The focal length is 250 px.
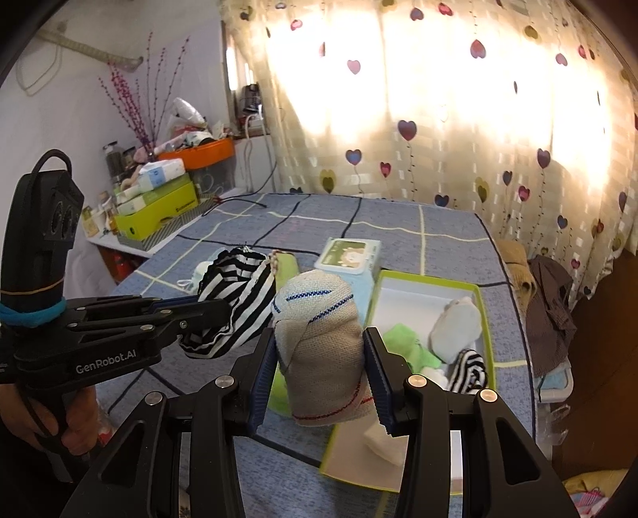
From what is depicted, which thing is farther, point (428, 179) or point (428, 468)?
point (428, 179)

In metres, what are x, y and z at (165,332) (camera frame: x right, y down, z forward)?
(-0.083, 0.033, 0.112)

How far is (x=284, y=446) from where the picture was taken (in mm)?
195

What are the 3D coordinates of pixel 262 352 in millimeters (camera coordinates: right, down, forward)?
(-23, 34, 98)

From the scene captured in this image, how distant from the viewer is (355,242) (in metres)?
0.365

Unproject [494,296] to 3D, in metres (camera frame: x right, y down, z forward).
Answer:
(0.284, 0.041, 0.320)

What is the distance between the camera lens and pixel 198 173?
0.755 metres

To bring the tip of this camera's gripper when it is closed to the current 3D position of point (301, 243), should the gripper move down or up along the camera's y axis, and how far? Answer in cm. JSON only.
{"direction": "up", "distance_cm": 9.2}

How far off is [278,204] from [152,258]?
379mm

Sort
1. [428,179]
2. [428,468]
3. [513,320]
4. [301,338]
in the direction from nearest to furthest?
[428,468], [301,338], [513,320], [428,179]

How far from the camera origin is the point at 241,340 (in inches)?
6.22

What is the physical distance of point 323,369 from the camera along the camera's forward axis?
10.3 centimetres

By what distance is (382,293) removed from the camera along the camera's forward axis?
356 millimetres

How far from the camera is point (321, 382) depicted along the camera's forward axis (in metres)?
0.103

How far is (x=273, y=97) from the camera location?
1.883 ft

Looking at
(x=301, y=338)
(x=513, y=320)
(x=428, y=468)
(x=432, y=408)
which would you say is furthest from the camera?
(x=513, y=320)

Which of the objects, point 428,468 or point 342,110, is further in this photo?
point 342,110

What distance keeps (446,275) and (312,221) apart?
1.068 feet

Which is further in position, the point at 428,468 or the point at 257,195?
the point at 257,195

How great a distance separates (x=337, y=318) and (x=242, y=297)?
8.3cm

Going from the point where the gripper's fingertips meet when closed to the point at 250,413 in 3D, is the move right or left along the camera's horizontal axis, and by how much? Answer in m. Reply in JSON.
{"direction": "left", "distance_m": 0.023}

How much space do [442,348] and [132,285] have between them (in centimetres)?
58.1

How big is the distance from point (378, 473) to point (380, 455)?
20 mm

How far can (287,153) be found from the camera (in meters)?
0.687

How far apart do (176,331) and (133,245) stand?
657 mm

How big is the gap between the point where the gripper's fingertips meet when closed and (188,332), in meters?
0.083

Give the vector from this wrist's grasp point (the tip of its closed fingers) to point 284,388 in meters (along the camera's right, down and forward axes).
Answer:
(-0.030, 0.066, 0.066)
